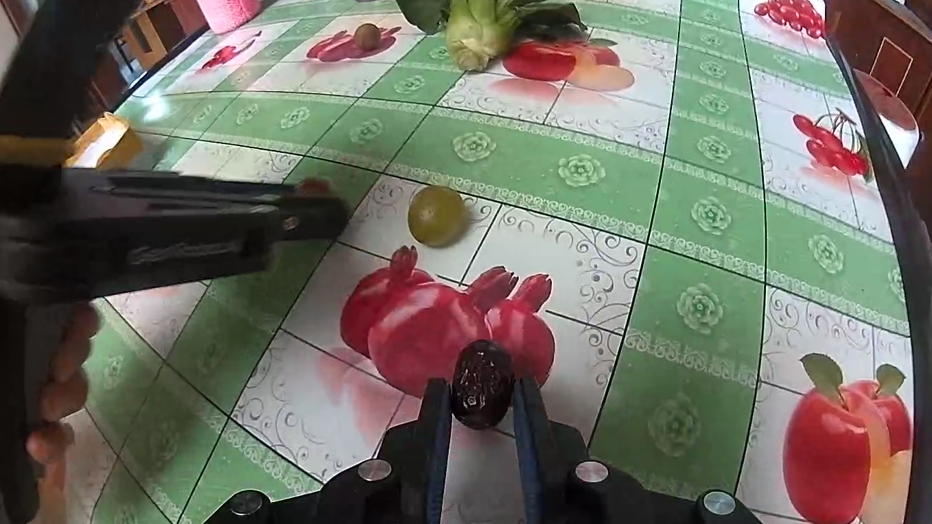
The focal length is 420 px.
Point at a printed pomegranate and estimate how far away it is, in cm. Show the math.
Position in the image: (516, 326)
Opposite edges: (491, 332), (549, 329)
Span in pixels = sqrt((549 - 491)^2 + (332 - 329)^2) = 58 px
Physical span ≈ 2.2 cm
Distance from the camera = focal length * physical span / span in pixels = 420 * 2.2 / 58 = 15.9 cm
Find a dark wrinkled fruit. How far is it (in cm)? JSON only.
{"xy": [482, 382], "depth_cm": 11.7}
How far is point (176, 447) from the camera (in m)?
0.143
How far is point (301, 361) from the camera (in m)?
0.161
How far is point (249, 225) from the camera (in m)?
0.101
